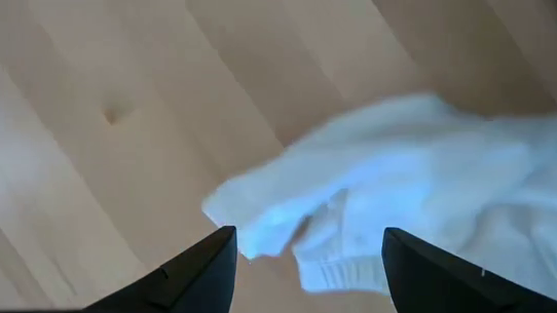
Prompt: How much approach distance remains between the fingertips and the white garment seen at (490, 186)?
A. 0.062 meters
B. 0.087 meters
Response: B

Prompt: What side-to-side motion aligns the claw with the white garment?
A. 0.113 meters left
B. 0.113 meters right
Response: B

